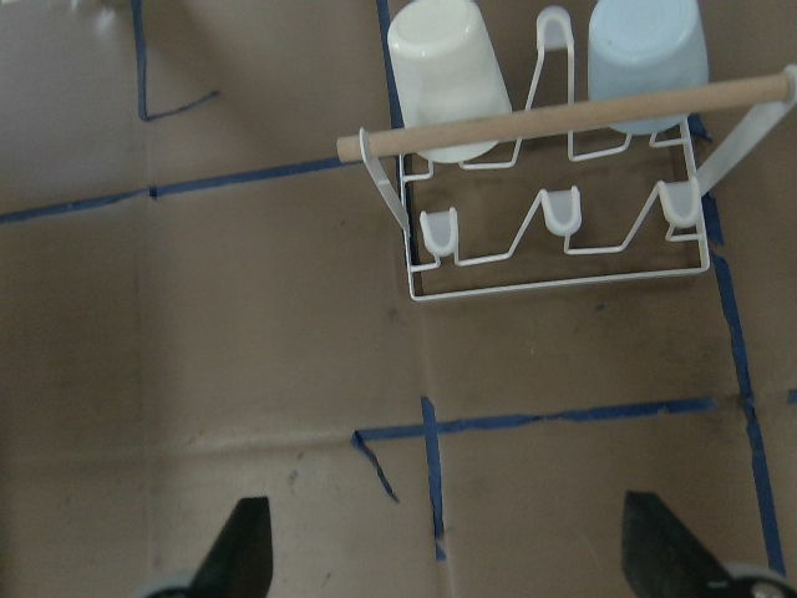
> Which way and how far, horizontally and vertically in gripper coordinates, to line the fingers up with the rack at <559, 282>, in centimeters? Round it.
Go 11 centimeters to the right and 4 centimeters up.
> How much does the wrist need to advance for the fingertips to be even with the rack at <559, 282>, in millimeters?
It's 306 millimeters.
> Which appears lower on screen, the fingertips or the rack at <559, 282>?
The fingertips are lower in the 2D image.
